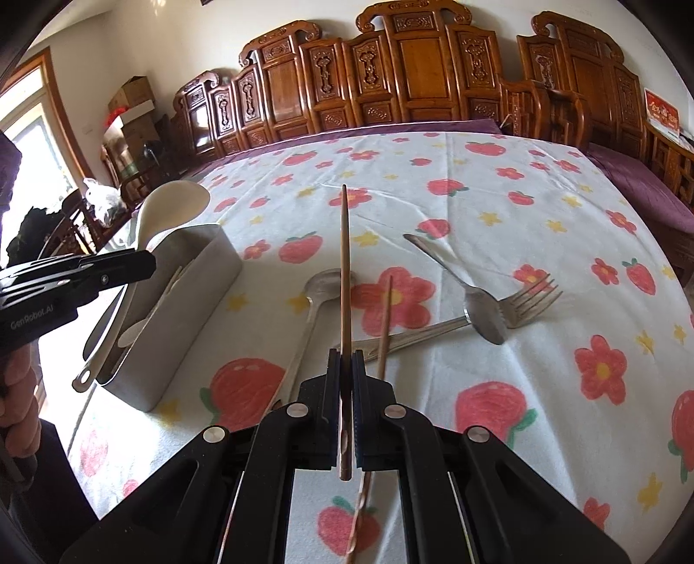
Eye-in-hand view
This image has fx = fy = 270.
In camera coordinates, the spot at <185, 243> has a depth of 31 centimeters.
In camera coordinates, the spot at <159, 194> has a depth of 14 centimeters.
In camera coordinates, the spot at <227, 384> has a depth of 19 centimeters.
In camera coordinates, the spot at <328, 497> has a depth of 12 centimeters.
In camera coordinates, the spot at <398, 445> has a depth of 7 centimeters.
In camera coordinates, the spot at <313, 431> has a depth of 7 centimeters.
